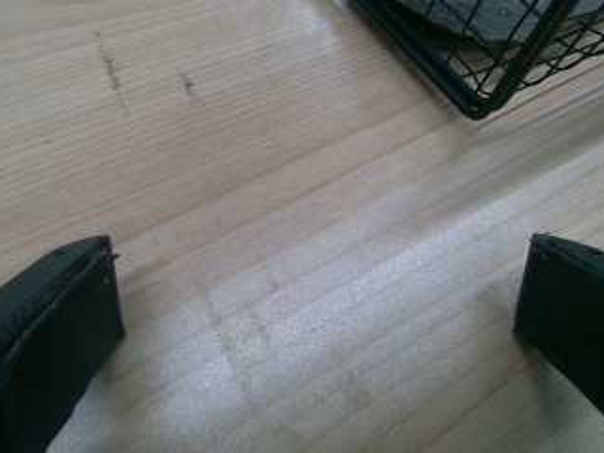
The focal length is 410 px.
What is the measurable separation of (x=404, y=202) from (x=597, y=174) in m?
0.056

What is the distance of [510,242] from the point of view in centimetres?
10.9

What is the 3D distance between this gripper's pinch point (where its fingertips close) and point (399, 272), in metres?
0.025

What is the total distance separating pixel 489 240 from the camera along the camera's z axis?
0.109 m

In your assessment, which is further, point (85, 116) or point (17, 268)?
point (85, 116)

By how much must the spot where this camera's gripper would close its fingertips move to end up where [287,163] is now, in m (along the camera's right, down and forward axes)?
(-0.006, -0.026, 0.003)

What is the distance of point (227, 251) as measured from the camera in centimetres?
10.4

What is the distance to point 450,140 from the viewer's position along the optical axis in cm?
12.3

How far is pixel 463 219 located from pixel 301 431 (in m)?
0.067

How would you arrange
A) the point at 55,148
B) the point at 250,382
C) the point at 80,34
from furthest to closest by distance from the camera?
the point at 80,34, the point at 55,148, the point at 250,382

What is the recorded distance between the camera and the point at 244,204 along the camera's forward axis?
110 mm

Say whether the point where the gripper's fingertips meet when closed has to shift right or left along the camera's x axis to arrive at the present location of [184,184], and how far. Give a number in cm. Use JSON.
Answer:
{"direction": "left", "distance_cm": 3.5}

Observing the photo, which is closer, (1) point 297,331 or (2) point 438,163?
(1) point 297,331

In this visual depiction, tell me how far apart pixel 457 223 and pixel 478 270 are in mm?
13

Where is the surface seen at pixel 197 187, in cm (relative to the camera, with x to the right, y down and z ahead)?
(-2.9, -1.1, 11.2)

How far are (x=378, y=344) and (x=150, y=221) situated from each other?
0.065 m

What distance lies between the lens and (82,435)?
0.083 meters

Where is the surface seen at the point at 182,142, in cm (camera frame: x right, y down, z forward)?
(-3.5, -2.5, 11.8)

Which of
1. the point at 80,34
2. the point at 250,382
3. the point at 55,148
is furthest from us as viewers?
the point at 80,34

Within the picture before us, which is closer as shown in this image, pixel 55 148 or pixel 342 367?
pixel 342 367

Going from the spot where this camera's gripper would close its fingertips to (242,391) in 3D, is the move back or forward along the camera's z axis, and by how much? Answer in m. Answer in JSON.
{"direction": "back", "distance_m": 0.024}

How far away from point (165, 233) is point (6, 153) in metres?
0.056

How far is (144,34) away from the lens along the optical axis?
13.8 centimetres

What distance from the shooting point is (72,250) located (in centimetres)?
7.1

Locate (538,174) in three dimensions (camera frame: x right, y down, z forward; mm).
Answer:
(66, -15, 119)

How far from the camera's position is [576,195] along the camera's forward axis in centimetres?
11.7
